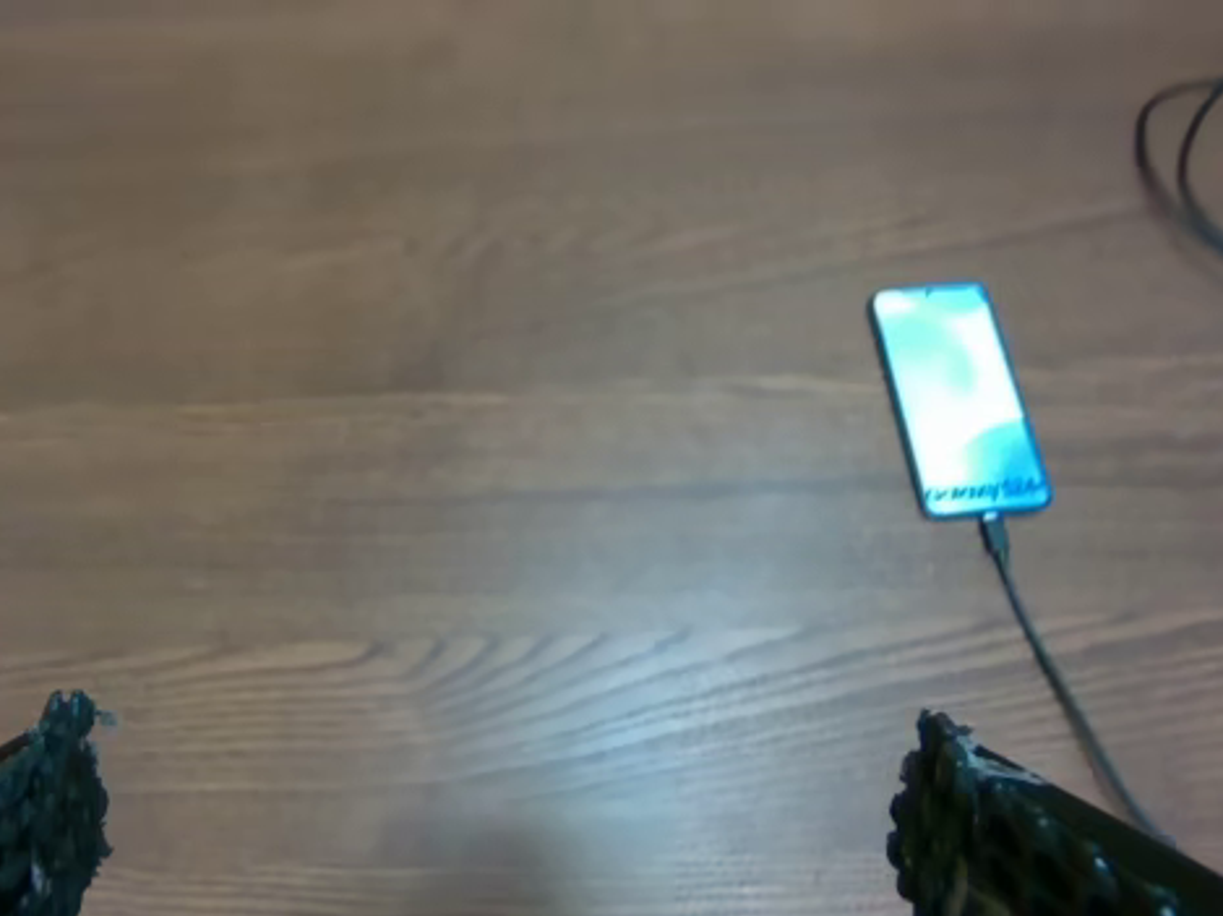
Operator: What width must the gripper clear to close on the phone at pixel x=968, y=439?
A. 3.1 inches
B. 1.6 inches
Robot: A
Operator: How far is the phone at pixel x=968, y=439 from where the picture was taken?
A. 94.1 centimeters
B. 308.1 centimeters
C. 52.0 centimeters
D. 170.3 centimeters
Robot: C
